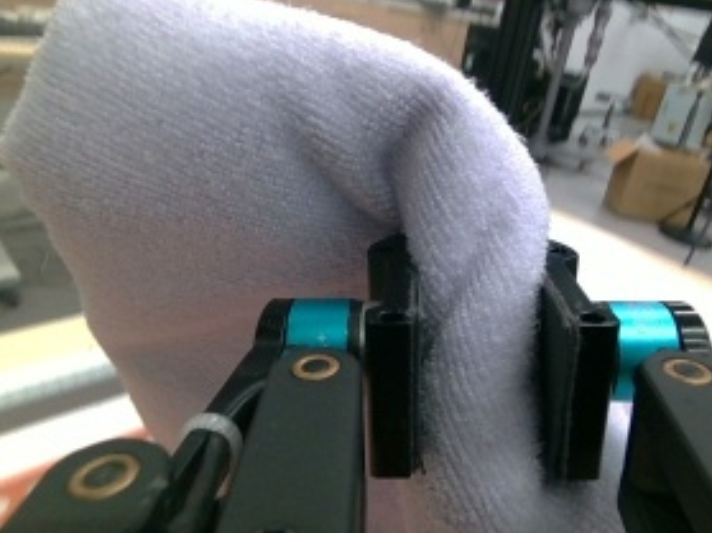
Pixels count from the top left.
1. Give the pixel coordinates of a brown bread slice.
not in frame
2. Find the cloth. Give the pixel, then the depth in mm.
(259, 205), 93 mm
3. Measure point (312, 172) to point (552, 85), straight line.
around 3934 mm
